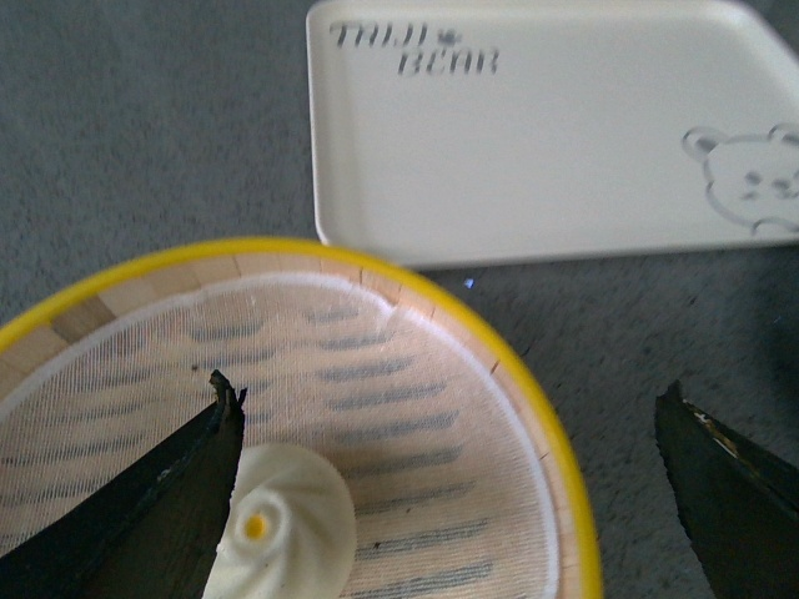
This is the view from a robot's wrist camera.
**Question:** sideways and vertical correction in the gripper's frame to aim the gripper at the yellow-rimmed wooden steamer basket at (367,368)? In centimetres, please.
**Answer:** left: 2.2 cm, then down: 5.9 cm

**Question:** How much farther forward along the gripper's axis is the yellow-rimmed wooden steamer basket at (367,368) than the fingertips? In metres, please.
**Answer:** 0.093 m

